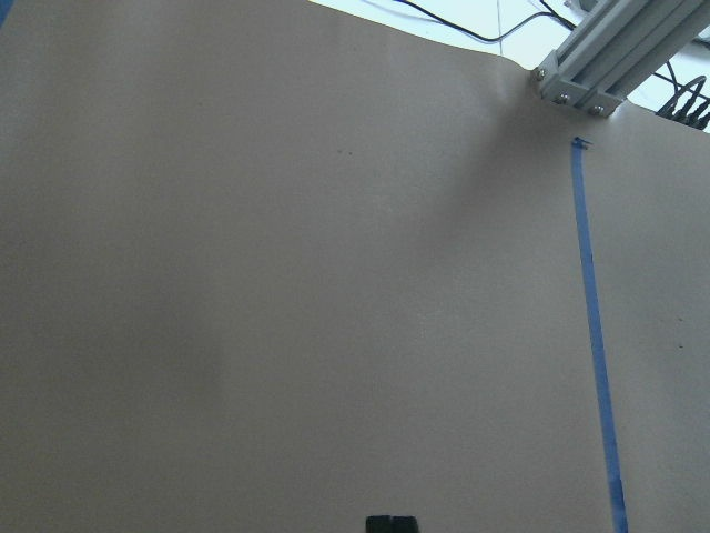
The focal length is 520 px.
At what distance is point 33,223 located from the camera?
262 millimetres

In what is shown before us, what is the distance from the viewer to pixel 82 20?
1.034 ft

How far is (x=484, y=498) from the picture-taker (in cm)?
28.0

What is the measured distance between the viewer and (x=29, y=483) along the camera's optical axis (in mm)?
222

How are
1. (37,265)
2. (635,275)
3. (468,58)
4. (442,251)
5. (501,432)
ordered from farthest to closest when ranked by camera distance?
(468,58) > (635,275) > (442,251) > (501,432) > (37,265)

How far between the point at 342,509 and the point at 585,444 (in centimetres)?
15.7

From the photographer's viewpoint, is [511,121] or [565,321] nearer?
[565,321]

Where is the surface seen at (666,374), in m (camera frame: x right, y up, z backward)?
(0.213, -0.072, -0.353)

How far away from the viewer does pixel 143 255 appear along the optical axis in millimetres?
274

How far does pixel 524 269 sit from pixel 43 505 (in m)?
0.30

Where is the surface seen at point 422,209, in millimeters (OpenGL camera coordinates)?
(44, 40, -341)

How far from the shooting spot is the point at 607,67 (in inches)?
14.90

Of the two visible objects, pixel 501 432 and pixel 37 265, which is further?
pixel 501 432

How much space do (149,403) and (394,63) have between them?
0.29 metres

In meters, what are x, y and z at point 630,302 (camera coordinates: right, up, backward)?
(0.196, -0.024, -0.368)

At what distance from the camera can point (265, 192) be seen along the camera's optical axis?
0.31 meters

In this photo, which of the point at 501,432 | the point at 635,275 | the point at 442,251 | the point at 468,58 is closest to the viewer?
the point at 501,432

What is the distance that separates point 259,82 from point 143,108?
2.97 inches

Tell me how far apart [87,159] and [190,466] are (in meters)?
0.17

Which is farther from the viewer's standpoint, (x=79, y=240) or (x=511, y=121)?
(x=511, y=121)

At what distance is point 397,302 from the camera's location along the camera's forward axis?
31.0 cm

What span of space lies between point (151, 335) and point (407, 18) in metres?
0.46

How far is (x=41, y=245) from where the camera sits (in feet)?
0.85
